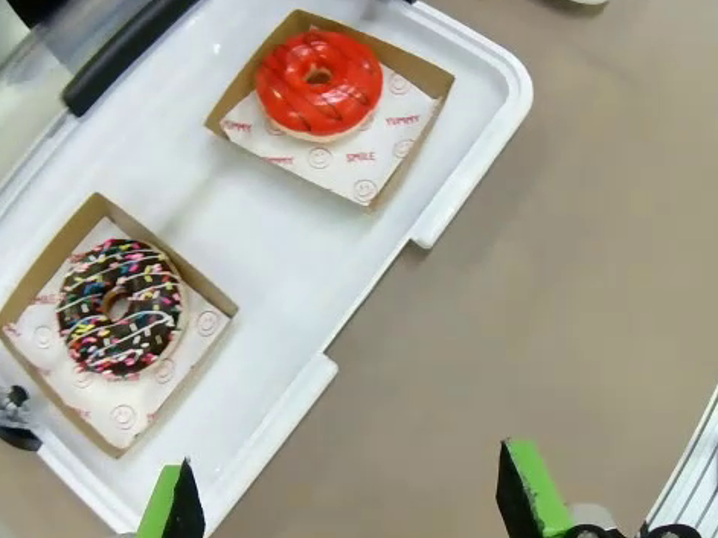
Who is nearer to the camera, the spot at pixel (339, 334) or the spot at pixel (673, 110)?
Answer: spot at pixel (339, 334)
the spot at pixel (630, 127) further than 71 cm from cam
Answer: no
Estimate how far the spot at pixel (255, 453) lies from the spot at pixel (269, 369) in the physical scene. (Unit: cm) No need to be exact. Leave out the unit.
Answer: 6
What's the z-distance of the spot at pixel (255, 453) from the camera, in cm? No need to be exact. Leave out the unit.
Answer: 33
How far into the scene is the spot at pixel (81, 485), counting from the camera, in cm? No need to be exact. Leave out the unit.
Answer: 32
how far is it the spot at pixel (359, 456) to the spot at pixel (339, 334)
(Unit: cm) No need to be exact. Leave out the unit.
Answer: 8
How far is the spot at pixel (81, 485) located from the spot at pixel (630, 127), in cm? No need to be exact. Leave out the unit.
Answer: 51
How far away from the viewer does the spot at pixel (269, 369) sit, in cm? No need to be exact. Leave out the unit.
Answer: 36
